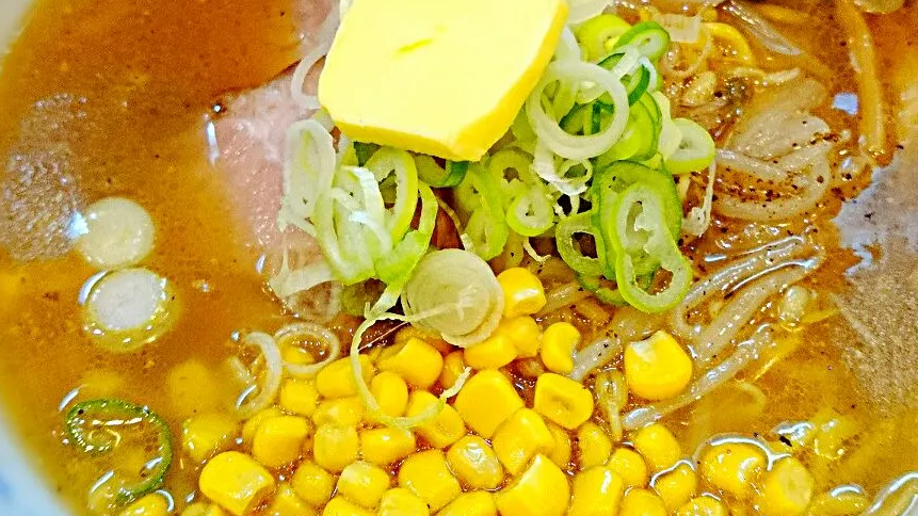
* **width of the sliced green onion near (124,434):** 16 mm
* **the butter pat near (438,53) distance to camera:** 235 mm
